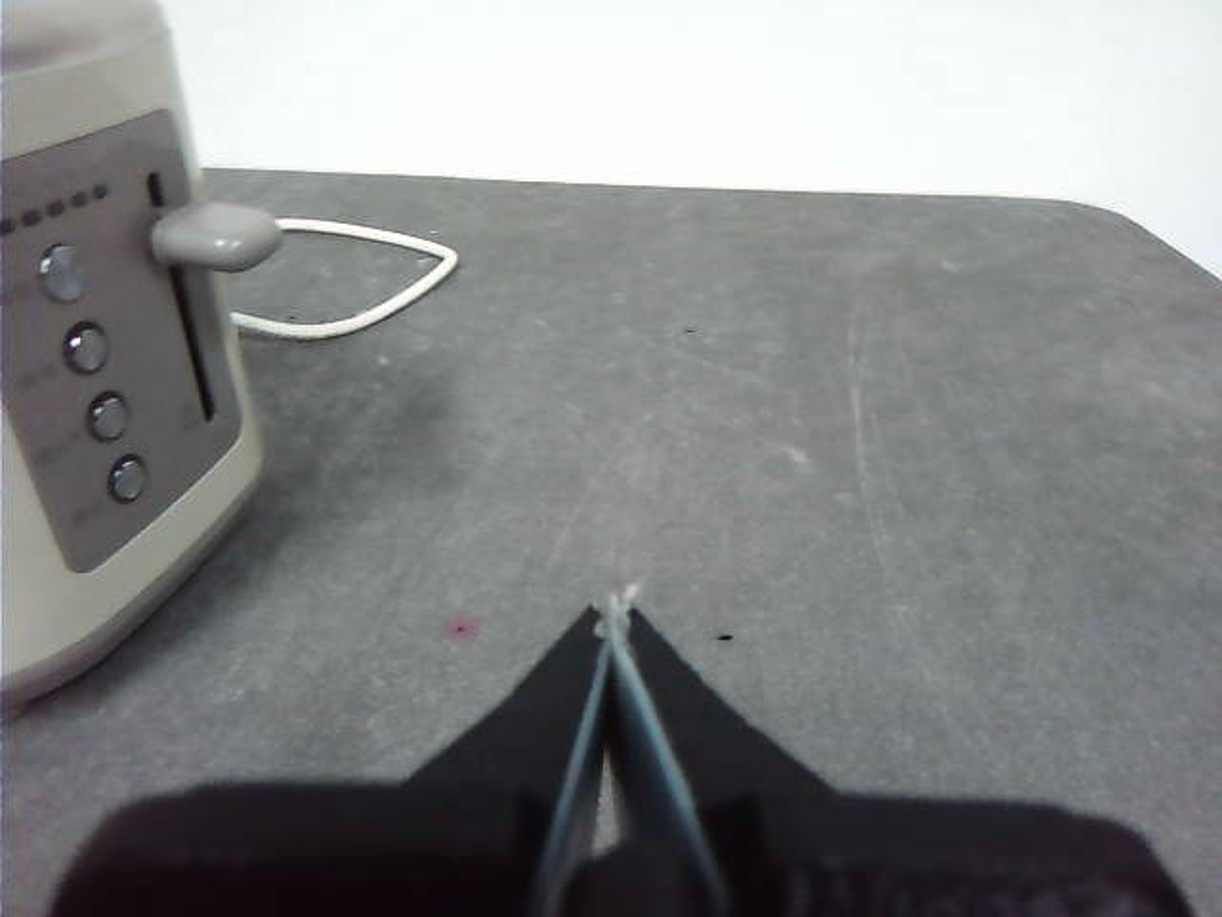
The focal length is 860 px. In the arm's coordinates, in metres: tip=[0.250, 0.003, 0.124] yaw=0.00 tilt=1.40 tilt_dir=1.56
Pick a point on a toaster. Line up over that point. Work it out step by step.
Toaster: pixel (134, 453)
Where the gripper would land: below the picture
Error right in the picture ~ -0.138 m
Error up in the picture ~ 0.111 m
Picture right, in the arm's axes = (cos(yaw), sin(yaw)) = (cos(0.00), sin(0.00)) = (1.000, 0.000)
Picture up, in the arm's axes = (-sin(yaw), cos(yaw)) = (0.000, 1.000)
Move = error right * picture right + error up * picture up = -0.138 * (1.000, 0.000) + 0.111 * (0.000, 1.000) = (-0.138, 0.111) m
Goal = tip + move = (0.250, 0.003) + (-0.138, 0.111) = (0.112, 0.114) m
Distance to move = sqrt((-0.138)**2 + 0.111**2) = 0.177 m
Lined up before the move (within 0.02 m)? 0.177 >= 0.02, so no
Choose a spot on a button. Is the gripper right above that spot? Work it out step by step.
Button: pixel (62, 268)
Where the gripper would land: below the picture
Error right in the picture ~ -0.140 m
Error up in the picture ~ 0.105 m
Picture right, in the arm's axes = (cos(yaw), sin(yaw)) = (cos(0.00), sin(0.00)) = (1.000, 0.000)
Picture up, in the arm's axes = (-sin(yaw), cos(yaw)) = (0.000, 1.000)
Move = error right * picture right + error up * picture up = -0.140 * (1.000, 0.000) + 0.105 * (0.000, 1.000) = (-0.140, 0.105) m
Goal = tip + move = (0.250, 0.003) + (-0.140, 0.105) = (0.110, 0.108) m
Distance to move = sqrt((-0.140)**2 + 0.105**2) = 0.175 m
Lined up (within 0.02 m)? 0.175 >= 0.02, so no
